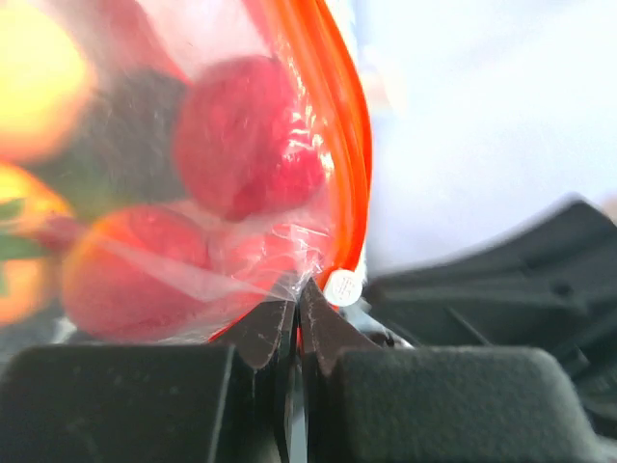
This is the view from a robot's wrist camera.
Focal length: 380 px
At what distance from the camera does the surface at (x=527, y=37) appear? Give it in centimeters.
roughly 67.3cm
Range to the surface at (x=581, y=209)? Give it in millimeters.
roughly 181mm
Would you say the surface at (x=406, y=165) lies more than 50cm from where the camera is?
yes
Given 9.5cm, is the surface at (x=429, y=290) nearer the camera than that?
no
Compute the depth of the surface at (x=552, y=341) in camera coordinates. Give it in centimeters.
roughly 16.7cm
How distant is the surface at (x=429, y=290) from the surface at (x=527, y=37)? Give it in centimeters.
roughly 73.2cm
